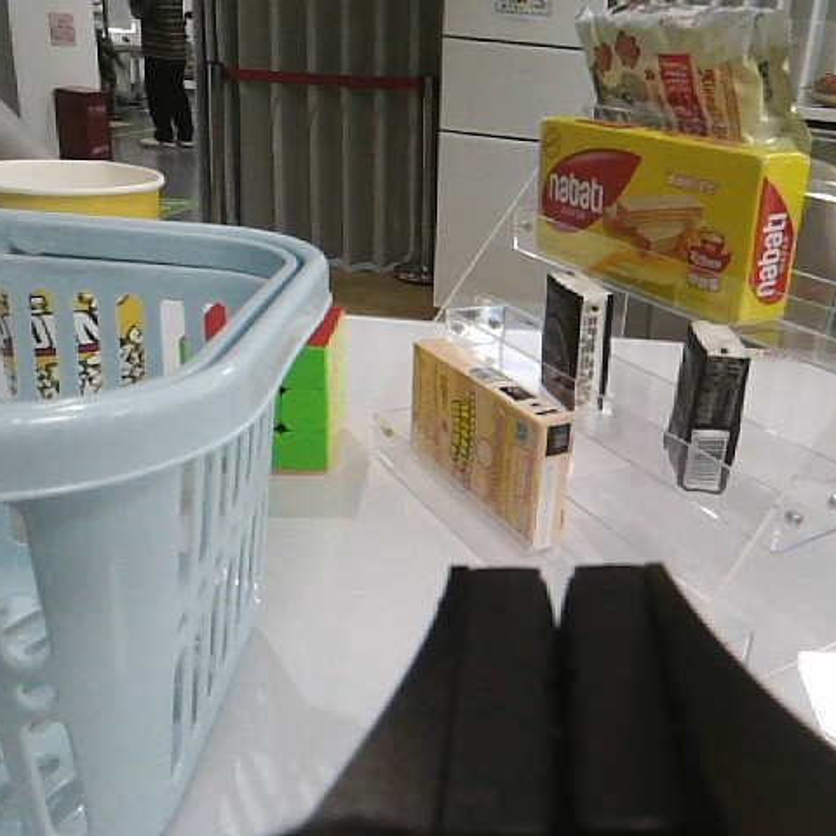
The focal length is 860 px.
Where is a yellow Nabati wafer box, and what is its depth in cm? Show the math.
Position in the image: (673, 216)
Edges: (653, 294), (678, 134)
Size in the image = √((678 − 653)² + (294 − 134)²) = 162 px
Physical size ≈ 9.2 cm
Depth = focal length × physical size ÷ size in the image = 860 × 9.2 ÷ 162 = 48.8 cm
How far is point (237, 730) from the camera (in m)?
0.361
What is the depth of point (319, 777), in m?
0.341
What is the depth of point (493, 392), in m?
0.503
